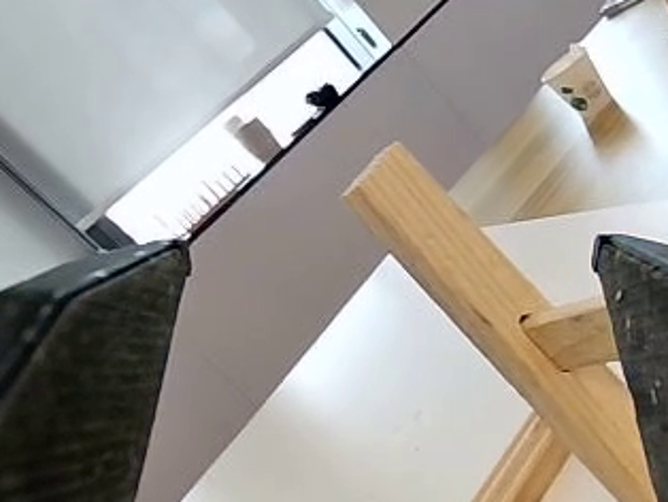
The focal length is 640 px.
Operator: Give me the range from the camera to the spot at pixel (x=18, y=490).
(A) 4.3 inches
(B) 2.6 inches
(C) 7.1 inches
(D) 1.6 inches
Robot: B
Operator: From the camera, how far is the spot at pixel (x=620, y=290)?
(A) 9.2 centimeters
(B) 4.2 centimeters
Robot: A
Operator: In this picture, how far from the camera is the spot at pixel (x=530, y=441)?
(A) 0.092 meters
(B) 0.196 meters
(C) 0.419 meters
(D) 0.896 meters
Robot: C
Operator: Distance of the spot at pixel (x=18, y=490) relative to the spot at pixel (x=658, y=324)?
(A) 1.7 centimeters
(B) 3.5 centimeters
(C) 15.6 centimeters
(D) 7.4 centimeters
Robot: D
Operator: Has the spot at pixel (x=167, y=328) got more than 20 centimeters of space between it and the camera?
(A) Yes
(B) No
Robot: B
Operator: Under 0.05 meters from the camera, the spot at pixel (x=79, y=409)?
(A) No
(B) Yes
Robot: A
